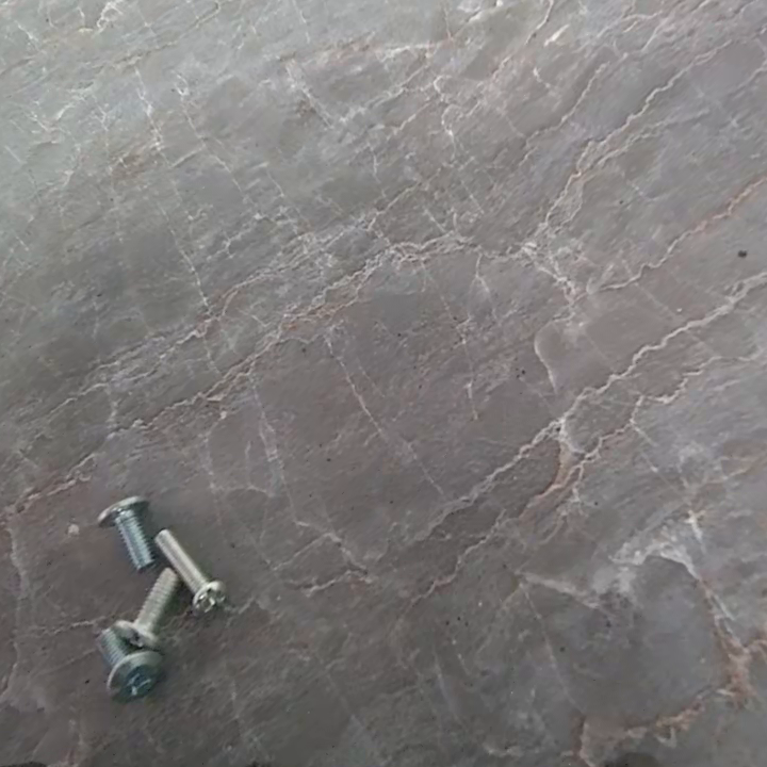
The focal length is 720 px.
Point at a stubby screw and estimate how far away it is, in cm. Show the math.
Location: (198, 581)
Opposite edges: (165, 529), (216, 607)
Apparent size = √((216 − 165)² + (607 − 529)²) = 93 px
Physical size ≈ 2.2 cm
Depth = focal length × physical size / apparent size = 720 × 2.2 / 93 = 17.0 cm
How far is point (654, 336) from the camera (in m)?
0.159
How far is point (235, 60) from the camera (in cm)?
22.7
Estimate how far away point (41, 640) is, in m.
0.169
